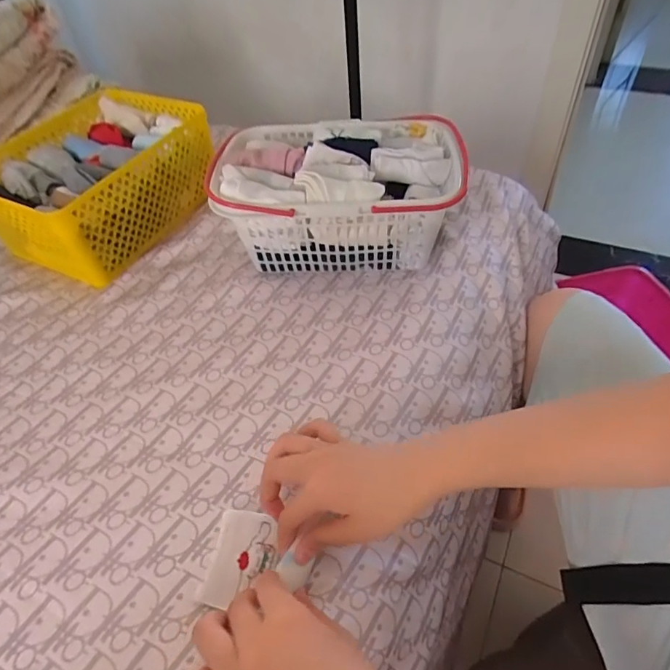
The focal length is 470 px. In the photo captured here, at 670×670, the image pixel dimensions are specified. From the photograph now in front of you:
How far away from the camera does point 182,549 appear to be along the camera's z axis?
386 millimetres

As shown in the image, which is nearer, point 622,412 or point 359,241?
point 622,412

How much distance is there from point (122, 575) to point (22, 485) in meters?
0.138

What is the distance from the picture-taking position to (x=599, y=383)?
1.674ft

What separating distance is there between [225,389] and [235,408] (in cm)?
2.7

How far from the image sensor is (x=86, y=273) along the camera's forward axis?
0.590m

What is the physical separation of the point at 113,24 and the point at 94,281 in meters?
1.207

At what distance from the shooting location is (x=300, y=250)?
1.798ft

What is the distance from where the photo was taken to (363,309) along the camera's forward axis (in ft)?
1.776

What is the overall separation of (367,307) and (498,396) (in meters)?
0.176

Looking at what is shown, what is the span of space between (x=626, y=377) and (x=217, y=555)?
44.1 cm

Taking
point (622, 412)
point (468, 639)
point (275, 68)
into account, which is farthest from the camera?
point (275, 68)

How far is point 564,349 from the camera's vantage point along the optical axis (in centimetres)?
50.2

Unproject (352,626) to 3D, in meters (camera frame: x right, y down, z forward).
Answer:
(0.013, 0.221, 0.353)

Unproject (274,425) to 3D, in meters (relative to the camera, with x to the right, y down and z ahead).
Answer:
(-0.058, 0.088, 0.453)

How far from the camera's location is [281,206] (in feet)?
1.603

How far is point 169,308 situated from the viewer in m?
0.559

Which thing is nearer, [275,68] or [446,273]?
[446,273]

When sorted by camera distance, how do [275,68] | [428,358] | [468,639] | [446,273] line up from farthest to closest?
[275,68]
[468,639]
[446,273]
[428,358]

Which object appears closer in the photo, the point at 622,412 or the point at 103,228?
the point at 622,412

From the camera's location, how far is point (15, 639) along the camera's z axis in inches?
13.68

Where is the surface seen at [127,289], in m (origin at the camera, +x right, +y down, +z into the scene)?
(-0.254, -0.055, 0.583)

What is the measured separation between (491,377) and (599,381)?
0.383ft
